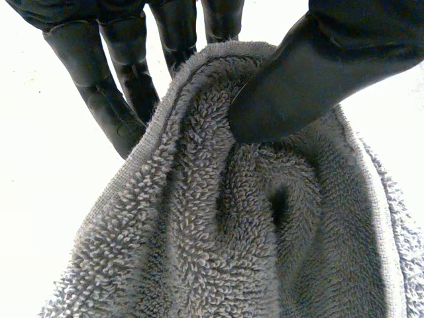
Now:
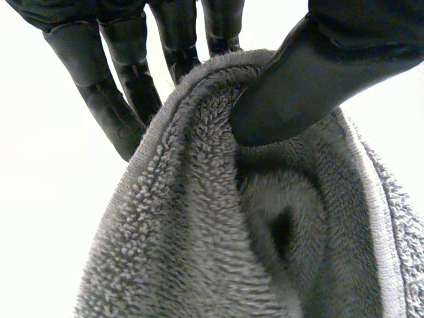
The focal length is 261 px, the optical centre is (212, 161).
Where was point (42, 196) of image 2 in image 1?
[25, 166]
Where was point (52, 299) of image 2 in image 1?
[38, 266]
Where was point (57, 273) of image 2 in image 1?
[42, 241]
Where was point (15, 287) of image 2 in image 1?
[0, 254]
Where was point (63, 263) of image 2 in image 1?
[48, 232]
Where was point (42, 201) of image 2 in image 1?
[25, 171]
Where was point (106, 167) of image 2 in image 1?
[91, 138]
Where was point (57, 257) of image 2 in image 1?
[42, 226]
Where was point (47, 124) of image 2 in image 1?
[28, 93]
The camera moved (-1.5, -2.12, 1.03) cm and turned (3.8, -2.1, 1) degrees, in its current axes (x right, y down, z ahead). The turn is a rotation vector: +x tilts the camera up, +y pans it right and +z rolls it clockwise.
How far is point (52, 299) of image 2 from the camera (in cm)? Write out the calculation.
Same point in image 1: (38, 266)
Lens distortion: small
With the camera's turn undone = (38, 266) rotated by (-3.8, 2.1, -1) degrees = (49, 287)
Parallax in y = 287 - 299 = -12 px
Pixels from centre = 287 - 161 = 126 px
Depth = (focal length * move down - pixels from centre * move ahead) / parallax = (261 * (-2.12) - 126 * 1.03) / (-12) = (-553.32 - 129.78) / (-12) = -683.1 / (-12) = 56.9 cm
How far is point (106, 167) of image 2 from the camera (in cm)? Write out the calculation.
Same point in image 1: (91, 138)
Lens distortion: small
With the camera's turn undone = (91, 138) rotated by (-3.8, 2.1, -1) degrees = (103, 158)
Parallax in y = 158 - 167 = -9 px, too small to triangulate
Estimated depth: about 59.6 cm
